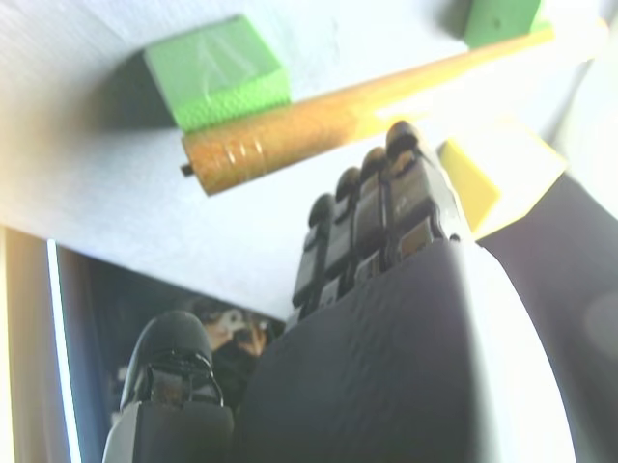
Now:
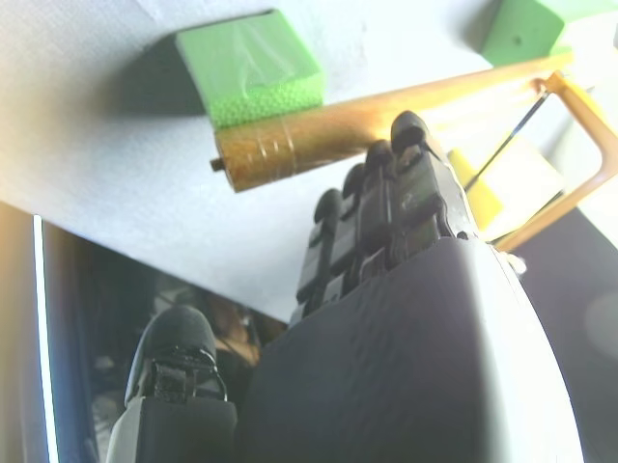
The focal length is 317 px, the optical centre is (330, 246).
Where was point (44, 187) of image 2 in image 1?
[40, 207]
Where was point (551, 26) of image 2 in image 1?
[529, 5]
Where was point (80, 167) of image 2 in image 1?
[71, 185]
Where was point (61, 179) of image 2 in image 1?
[54, 199]
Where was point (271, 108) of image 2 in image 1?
[237, 109]
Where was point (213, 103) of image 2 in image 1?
[177, 109]
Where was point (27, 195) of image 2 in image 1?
[24, 216]
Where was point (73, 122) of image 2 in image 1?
[59, 143]
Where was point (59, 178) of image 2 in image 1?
[52, 198]
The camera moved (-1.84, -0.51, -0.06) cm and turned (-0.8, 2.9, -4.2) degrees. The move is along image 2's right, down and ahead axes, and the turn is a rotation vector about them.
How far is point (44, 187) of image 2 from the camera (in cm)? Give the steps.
Match in image 1: (40, 207)
Lens distortion: small
Without the rotation = (40, 207) rotated by (0.8, -2.9, 4.2) degrees = (12, 178)
Disparity in x = 12 - 44 = -32 px
Pixels from centre = 12 - 330 = -318 px
Depth = (focal length · move right - pixels from centre · move ahead) / disparity = (317 · (-1.84) - (-318) · (-0.06)) / (-32) = (-583.28 - 19.08) / (-32) = -602.36 / (-32) = 18.8 cm
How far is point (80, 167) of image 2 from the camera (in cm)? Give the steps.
Match in image 1: (71, 185)
Lens distortion: small
Without the rotation = (71, 185) rotated by (0.8, -2.9, 4.2) degrees = (48, 157)
Disparity in x = 48 - 80 = -32 px
Pixels from centre = 48 - 330 = -282 px
Depth = (focal length · move right - pixels from centre · move ahead) / disparity = (317 · (-1.84) - (-282) · (-0.06)) / (-32) = (-583.28 - 16.92) / (-32) = -600.2 / (-32) = 18.8 cm
